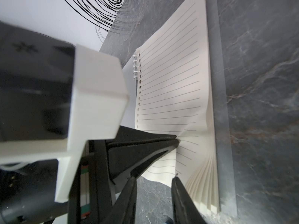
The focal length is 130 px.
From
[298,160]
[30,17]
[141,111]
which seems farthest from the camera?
[30,17]

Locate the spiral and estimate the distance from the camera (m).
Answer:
(135, 65), 0.253 m

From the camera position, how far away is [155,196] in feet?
0.603

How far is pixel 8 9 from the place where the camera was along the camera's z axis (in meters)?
0.480

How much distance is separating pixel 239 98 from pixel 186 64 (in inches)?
2.70

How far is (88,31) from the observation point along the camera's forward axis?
1.818ft

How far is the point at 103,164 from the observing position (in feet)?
0.318

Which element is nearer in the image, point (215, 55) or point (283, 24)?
point (283, 24)

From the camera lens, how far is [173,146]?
0.140m

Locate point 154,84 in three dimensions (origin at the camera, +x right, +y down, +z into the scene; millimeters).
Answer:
(8, -41, 196)

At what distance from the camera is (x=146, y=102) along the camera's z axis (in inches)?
8.41

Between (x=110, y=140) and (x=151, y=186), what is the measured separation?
4.81 inches

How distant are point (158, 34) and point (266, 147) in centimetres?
18.9

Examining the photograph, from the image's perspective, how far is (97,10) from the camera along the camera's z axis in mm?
446

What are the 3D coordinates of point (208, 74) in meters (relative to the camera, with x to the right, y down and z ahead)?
(0.057, -0.034, 0.120)

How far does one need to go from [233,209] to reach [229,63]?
0.372 feet

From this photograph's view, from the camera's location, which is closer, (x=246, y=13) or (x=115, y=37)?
(x=246, y=13)

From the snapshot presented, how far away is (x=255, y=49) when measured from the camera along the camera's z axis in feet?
0.301
